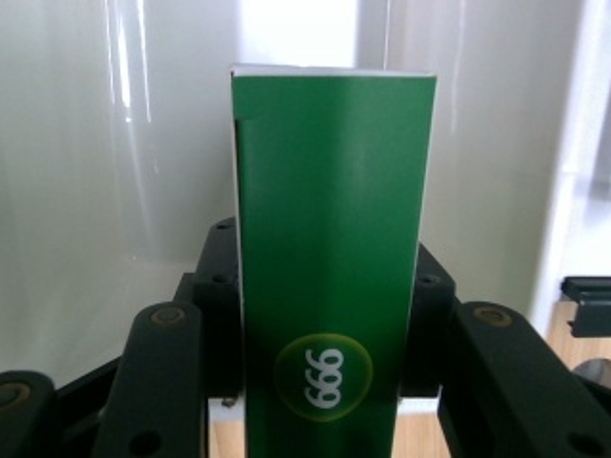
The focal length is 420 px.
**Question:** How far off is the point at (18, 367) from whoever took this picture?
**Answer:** 12.4 cm

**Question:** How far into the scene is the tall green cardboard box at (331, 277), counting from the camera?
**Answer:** 7.0 cm

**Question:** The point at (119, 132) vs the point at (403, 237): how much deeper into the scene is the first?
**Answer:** 14.4 cm

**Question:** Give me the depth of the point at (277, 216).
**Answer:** 6.6 cm

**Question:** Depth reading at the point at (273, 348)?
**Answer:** 7.3 cm

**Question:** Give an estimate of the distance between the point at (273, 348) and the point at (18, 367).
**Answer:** 10.2 cm

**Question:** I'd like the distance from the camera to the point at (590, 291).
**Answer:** 25.3 cm

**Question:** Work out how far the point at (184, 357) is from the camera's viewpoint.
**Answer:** 6.2 cm

